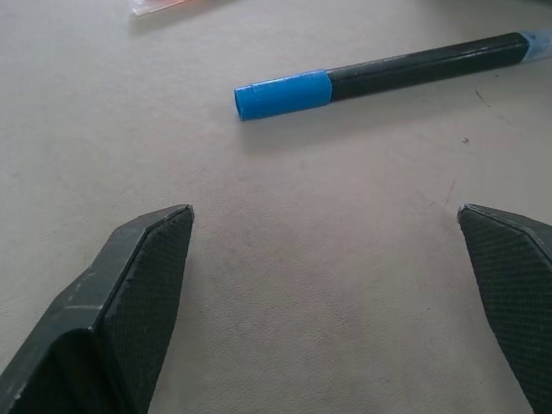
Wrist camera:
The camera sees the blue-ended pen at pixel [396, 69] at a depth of 5.2 inches.
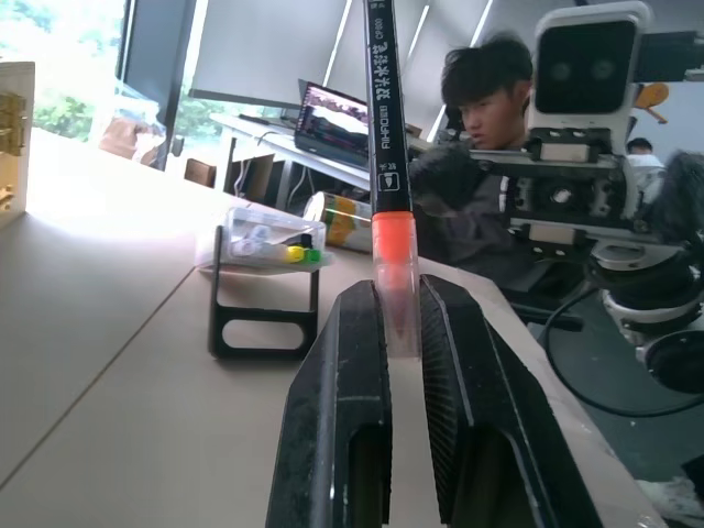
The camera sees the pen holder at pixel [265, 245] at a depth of 11.8 inches.
